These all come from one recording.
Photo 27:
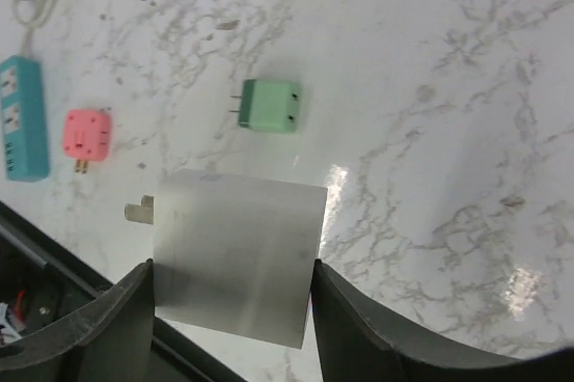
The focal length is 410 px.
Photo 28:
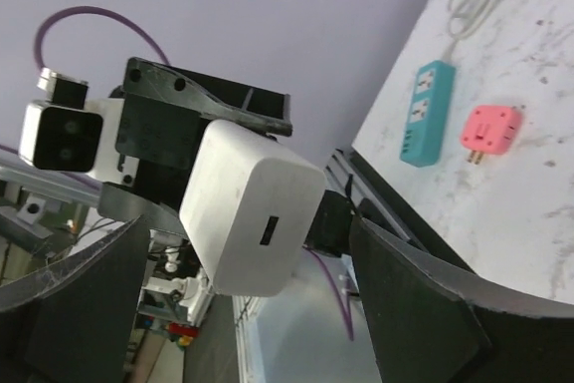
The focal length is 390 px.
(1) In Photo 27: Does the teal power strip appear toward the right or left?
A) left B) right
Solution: A)
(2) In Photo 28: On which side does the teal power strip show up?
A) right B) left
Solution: A)
